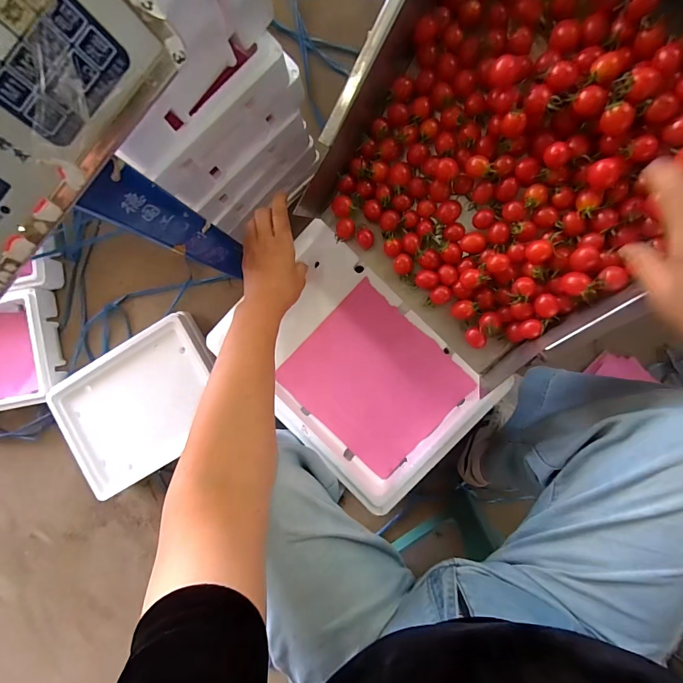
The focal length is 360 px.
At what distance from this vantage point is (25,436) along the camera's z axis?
0.879 meters

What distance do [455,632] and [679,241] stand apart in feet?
1.024

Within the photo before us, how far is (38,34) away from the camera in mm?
193

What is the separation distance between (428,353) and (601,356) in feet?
1.565

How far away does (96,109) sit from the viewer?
220mm

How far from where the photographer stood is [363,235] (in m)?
0.445

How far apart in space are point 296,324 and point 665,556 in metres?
0.480

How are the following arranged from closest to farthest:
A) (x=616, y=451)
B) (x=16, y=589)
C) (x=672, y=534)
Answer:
(x=672, y=534), (x=616, y=451), (x=16, y=589)

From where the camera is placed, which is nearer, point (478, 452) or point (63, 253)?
point (478, 452)

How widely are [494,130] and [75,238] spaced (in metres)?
0.932

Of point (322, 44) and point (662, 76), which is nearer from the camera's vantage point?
point (662, 76)

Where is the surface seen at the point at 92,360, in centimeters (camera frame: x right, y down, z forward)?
(-57.2, 4.4, 83.0)

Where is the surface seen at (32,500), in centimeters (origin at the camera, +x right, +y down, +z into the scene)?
(-75.8, 39.1, 88.8)

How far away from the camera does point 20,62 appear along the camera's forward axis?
19.6 centimetres

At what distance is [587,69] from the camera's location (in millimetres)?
334

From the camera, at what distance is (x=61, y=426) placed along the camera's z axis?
2.531ft

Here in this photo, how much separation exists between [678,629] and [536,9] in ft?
2.076

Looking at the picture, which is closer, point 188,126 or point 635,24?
point 635,24

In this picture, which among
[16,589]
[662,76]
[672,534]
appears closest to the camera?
[662,76]

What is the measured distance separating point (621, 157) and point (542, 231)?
0.290 ft

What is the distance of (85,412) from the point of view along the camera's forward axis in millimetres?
783

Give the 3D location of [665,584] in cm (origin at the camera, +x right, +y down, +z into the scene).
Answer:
(31.5, 23.6, 35.1)

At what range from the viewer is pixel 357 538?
42.2cm
